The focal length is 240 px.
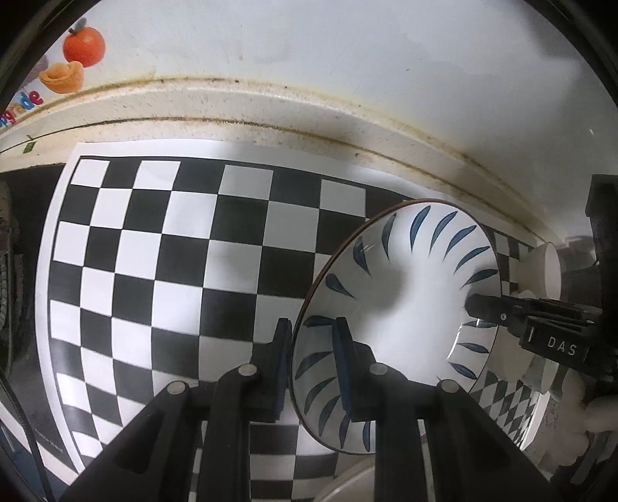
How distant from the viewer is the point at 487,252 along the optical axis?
0.155m

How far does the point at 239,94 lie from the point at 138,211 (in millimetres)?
127

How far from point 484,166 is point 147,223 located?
0.351 m

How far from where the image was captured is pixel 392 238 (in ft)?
0.459

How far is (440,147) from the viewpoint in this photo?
19.0 centimetres

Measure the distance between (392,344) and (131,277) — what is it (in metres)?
0.211

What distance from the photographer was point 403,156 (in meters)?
0.213

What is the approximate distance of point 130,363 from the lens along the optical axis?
0.457ft

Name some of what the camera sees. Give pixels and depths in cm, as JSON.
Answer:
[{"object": "black-and-white checkered mat", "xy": [162, 247], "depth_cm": 16.0}]

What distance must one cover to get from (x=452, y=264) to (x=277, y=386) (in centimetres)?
15.8

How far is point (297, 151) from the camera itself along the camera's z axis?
197mm

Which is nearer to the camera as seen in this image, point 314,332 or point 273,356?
point 273,356

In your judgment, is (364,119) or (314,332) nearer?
(314,332)

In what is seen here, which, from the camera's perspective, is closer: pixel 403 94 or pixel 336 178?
pixel 403 94

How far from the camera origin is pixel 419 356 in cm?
16.4

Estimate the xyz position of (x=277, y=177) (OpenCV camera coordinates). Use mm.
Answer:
(-26, -69, 189)

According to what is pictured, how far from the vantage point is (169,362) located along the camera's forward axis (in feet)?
0.492

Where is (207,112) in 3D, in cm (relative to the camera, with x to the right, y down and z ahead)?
(-9.1, -13.3, 16.8)
